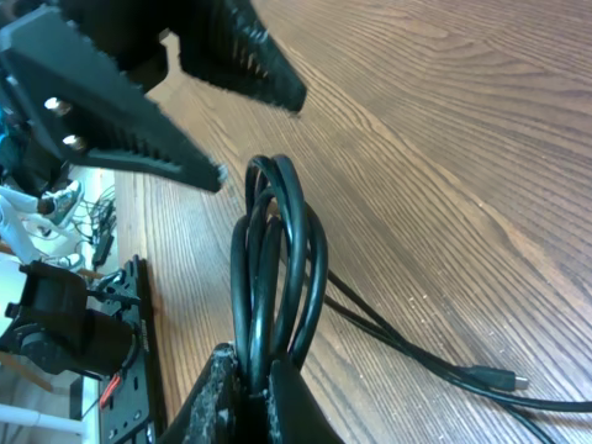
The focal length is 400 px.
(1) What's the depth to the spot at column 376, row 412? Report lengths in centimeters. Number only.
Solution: 30.0
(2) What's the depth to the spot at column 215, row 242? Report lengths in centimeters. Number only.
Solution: 50.6
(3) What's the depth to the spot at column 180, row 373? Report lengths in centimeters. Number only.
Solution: 42.5
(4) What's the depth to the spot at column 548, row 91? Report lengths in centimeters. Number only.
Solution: 35.7
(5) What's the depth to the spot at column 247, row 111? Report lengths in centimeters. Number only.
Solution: 62.5
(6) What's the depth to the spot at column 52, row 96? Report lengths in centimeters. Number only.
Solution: 12.7
